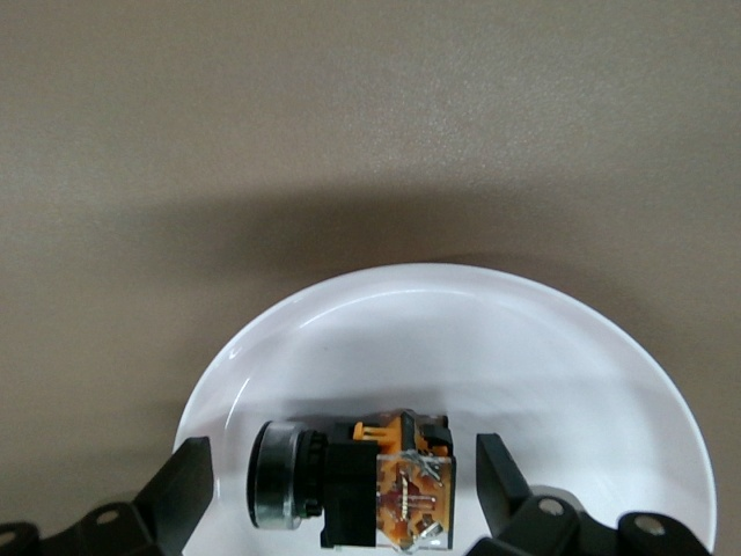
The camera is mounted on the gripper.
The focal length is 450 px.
Measured from the camera, the orange switch at <353, 483> is 5.6 inches away.
In the eye-in-hand camera, the up/down gap between the gripper's aim and the orange switch at <353, 483> is 0.1 inches down.
